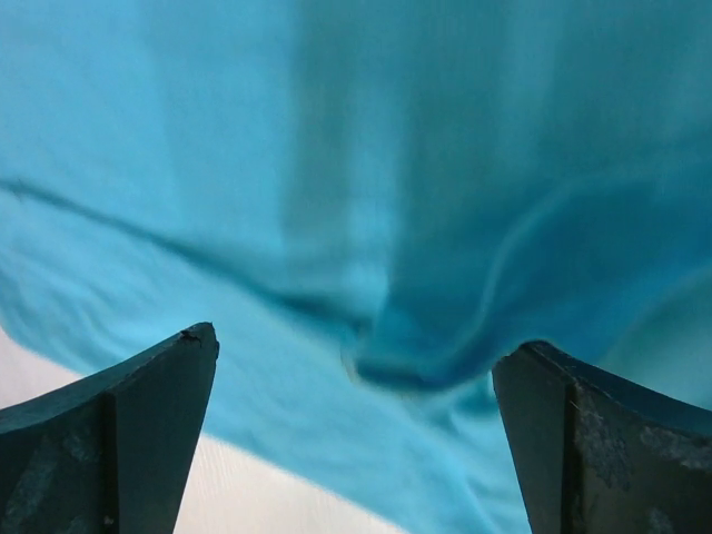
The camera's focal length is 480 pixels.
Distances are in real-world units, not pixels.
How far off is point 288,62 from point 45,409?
Somewhere around 116mm.
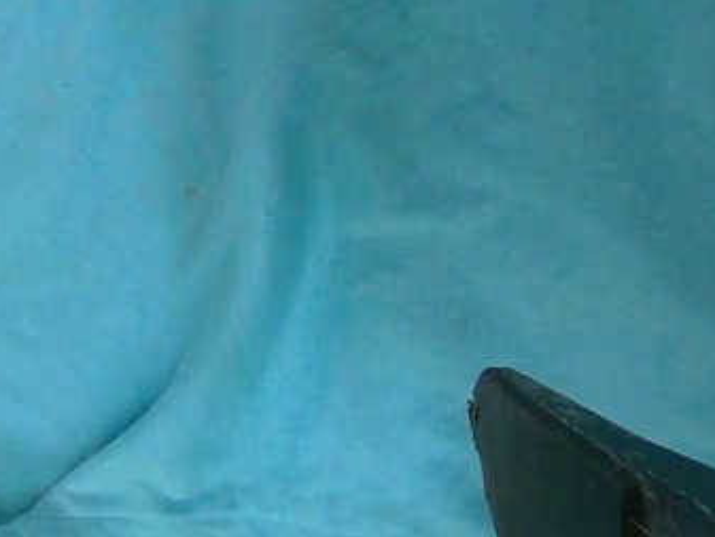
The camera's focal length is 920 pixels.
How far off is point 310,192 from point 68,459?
Somewhere around 114mm.
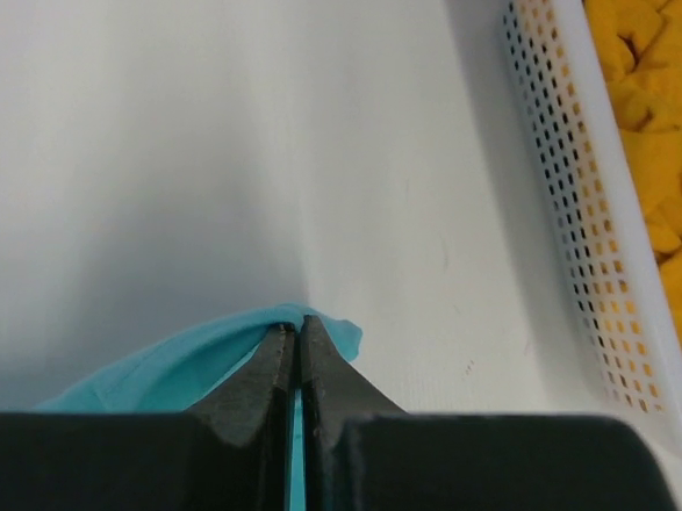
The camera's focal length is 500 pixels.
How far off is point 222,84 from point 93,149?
Somewhere around 87mm.
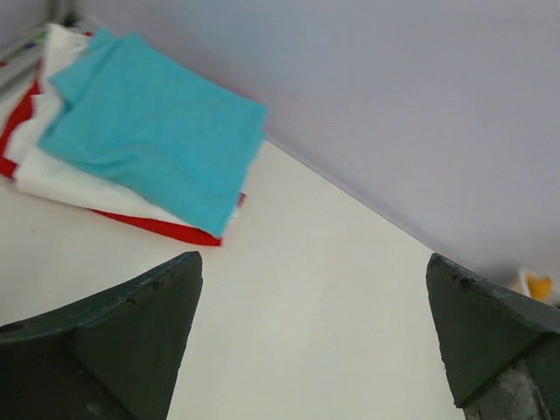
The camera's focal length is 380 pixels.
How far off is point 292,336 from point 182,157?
Somewhere around 264mm.
